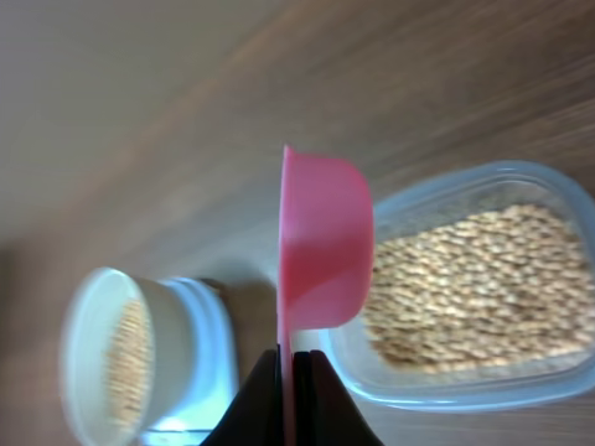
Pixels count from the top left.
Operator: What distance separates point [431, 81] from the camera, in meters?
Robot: 0.32
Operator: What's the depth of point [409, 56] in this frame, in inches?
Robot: 13
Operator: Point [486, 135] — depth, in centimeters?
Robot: 28
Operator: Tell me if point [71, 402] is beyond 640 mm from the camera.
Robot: no
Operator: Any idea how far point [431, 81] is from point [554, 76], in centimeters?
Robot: 8
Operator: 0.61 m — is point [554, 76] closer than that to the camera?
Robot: yes
